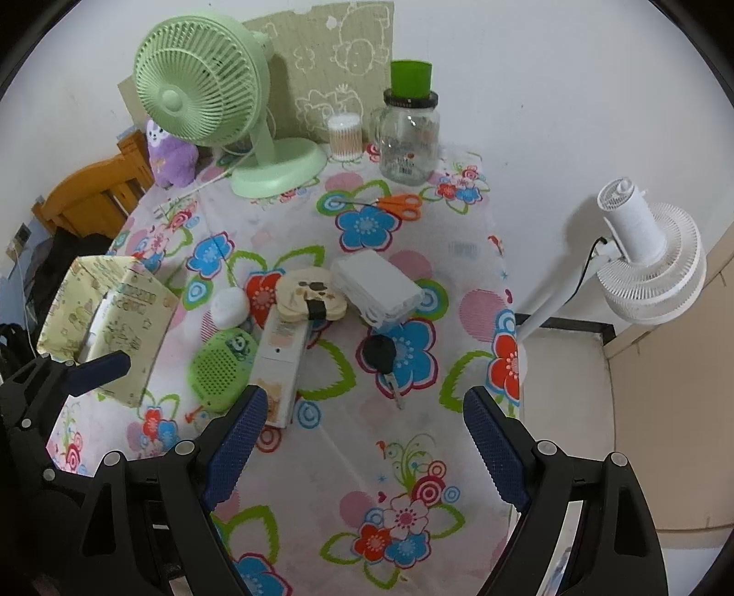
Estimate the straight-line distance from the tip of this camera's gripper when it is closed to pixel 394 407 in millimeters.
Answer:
129

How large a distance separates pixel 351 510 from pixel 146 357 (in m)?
0.281

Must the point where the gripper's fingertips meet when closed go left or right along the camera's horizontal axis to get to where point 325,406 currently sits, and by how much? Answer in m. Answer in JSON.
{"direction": "left", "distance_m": 0.037}

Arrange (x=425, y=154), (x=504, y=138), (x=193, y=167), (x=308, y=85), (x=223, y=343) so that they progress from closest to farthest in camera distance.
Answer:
(x=223, y=343)
(x=425, y=154)
(x=308, y=85)
(x=504, y=138)
(x=193, y=167)

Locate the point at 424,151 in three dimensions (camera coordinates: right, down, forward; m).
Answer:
(0.081, -0.221, 0.332)

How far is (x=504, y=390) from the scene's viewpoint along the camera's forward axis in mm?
245

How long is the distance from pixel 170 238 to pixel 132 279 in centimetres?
18.6

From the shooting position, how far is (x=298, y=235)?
35.0 cm

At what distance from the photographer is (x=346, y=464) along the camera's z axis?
0.224 metres

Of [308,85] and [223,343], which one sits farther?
[308,85]

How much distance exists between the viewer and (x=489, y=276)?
0.307m

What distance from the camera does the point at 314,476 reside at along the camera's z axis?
0.219 metres

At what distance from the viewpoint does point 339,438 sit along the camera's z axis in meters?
0.235

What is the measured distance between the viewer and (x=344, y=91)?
375 millimetres

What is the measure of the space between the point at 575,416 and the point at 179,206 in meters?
1.415

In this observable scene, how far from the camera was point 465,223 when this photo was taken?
348 mm

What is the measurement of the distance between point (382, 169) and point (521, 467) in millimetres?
419

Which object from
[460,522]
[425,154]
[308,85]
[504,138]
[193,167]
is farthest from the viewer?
[193,167]

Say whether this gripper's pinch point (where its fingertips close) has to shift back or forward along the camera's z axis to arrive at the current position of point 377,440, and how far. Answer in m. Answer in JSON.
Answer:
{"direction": "forward", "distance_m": 0.104}

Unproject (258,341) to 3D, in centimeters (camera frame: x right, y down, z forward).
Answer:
(-11.2, 3.0, 28.3)

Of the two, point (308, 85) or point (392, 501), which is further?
point (308, 85)

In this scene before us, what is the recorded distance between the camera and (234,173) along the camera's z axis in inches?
16.39

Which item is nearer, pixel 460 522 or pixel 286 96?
pixel 460 522

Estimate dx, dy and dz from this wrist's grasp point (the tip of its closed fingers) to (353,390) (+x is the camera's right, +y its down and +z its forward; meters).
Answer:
(-0.012, 0.035, 0.127)

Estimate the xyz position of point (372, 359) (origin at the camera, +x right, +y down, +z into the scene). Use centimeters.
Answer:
(0.7, 4.3, 26.7)

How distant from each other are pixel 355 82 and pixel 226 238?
1.100 ft

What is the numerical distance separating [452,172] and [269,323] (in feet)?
1.198
